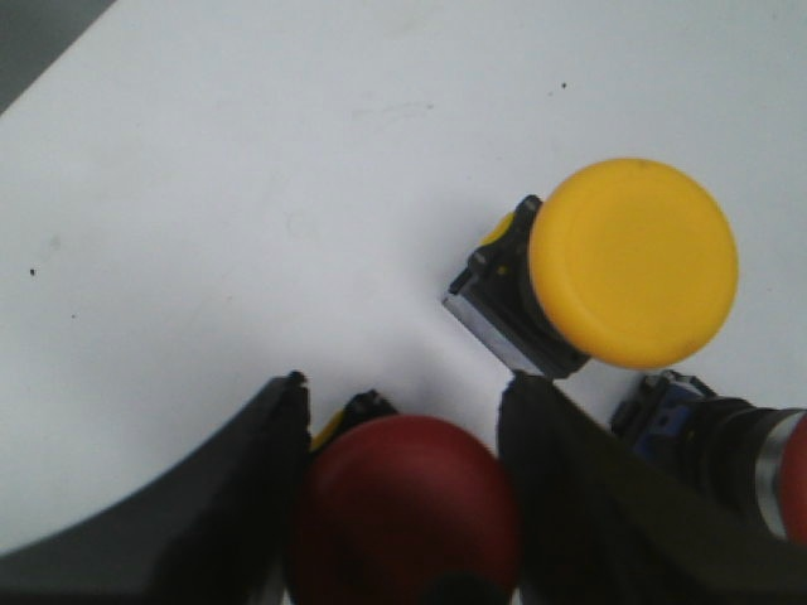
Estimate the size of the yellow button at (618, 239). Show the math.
Real span ~ 3.8 cm
Opposite edges: (578, 171), (688, 354)
Span in pixels = sqrt((688 - 578)**2 + (354 - 171)**2) = 214 px
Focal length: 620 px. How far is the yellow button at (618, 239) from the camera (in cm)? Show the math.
Distance = focal length * real span / span in pixels = 620 * 3.8 / 214 = 11.0 cm
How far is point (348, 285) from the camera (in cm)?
18.1
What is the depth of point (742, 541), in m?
0.06
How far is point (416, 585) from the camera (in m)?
0.09
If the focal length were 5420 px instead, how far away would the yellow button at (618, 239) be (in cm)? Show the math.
Distance = focal length * real span / span in pixels = 5420 * 3.8 / 214 = 96.2 cm
